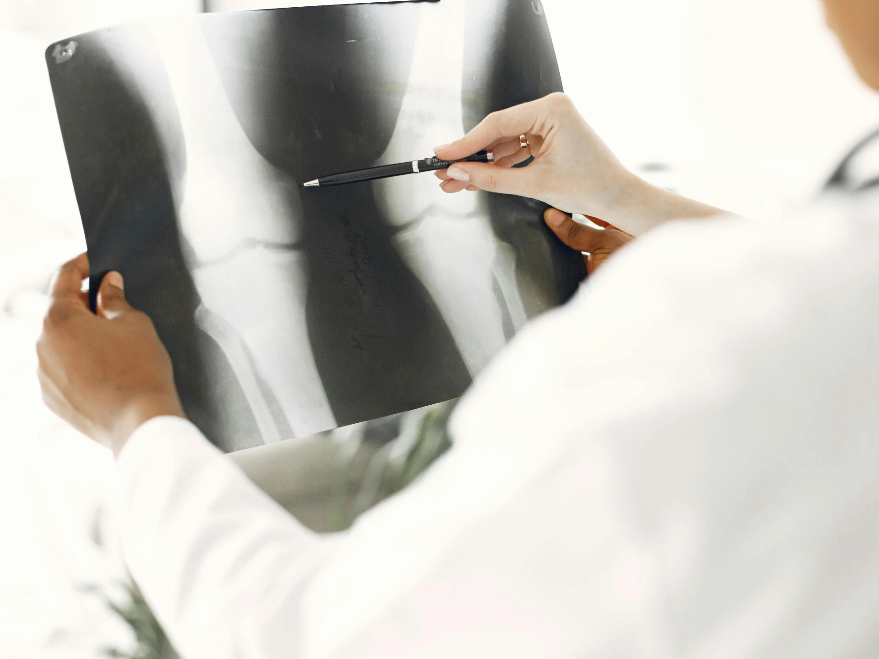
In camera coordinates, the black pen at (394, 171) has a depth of 52.2 cm.
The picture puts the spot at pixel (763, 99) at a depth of 63.4 cm.
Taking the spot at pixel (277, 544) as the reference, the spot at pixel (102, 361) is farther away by 10.9 cm.
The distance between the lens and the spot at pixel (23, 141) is 53.9 cm.
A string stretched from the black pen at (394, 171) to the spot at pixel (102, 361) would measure 20.0 cm.
